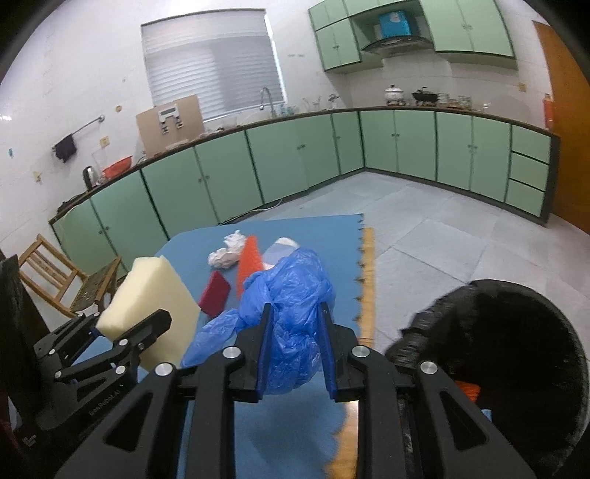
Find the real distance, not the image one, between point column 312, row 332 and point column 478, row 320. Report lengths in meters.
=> 0.261 m or so.
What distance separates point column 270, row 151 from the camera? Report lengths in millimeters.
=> Its depth is about 1816 mm.
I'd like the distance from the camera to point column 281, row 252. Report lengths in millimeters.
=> 372 mm.
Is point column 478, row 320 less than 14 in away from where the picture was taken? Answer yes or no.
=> yes
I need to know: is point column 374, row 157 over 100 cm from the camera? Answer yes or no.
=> yes
